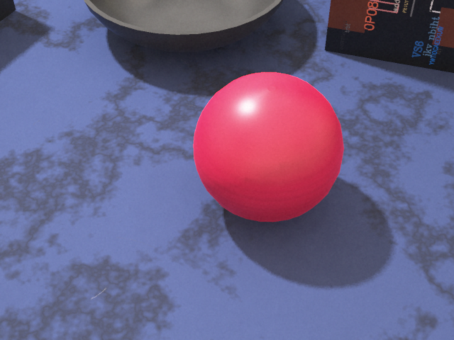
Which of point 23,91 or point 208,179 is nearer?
point 208,179

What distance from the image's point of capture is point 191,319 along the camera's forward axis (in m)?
0.282

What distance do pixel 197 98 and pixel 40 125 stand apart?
3.40 inches

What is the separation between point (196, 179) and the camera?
0.338 m

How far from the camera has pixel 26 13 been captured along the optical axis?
44.3 cm

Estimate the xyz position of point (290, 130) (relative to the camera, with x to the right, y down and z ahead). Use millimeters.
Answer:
(25, -16, 274)

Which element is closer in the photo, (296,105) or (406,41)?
(296,105)

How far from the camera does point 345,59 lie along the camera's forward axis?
1.342 ft

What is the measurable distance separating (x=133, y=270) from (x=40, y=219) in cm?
5.5

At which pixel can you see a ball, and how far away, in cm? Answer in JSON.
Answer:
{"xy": [268, 146], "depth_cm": 27.3}

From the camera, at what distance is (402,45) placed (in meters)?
0.396

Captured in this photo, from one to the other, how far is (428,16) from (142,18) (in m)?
0.174

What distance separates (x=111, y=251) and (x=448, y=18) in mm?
222

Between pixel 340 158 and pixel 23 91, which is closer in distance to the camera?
pixel 340 158

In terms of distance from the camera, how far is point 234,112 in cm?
28.0

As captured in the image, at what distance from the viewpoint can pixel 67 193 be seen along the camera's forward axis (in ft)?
1.088

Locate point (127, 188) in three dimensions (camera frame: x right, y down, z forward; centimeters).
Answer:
(-4.9, 0.9, 33.4)

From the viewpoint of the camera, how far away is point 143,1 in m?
0.447
